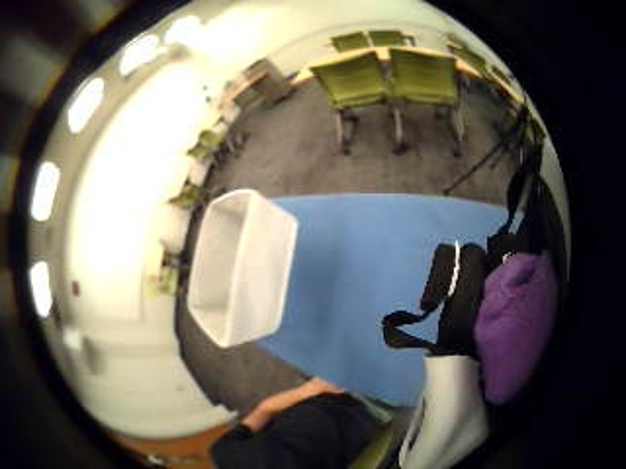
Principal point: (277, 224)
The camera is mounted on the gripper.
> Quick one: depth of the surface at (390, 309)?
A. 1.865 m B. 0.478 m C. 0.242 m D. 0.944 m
C.
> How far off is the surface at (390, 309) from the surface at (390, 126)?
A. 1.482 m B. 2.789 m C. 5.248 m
A.
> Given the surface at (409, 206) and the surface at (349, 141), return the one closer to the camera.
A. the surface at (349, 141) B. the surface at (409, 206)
B.
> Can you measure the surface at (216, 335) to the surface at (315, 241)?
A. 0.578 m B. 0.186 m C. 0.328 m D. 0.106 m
C.
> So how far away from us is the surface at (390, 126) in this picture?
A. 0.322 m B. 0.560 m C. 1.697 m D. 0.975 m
D.
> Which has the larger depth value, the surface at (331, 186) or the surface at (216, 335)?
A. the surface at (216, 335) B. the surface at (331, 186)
B.
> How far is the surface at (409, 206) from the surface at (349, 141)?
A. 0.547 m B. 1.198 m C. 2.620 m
B.
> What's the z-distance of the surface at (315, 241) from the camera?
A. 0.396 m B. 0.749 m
A.
